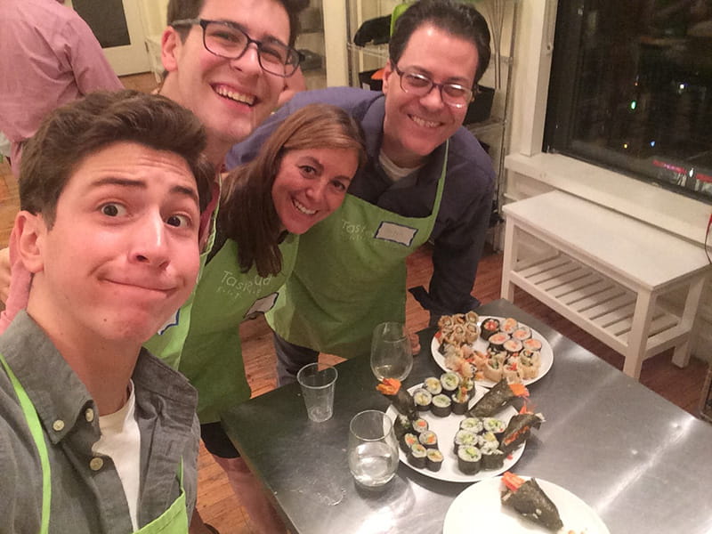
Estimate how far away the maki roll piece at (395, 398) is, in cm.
127.1
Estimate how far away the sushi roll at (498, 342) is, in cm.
144.1
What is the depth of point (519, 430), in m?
1.169
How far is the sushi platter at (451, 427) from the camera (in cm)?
117.9
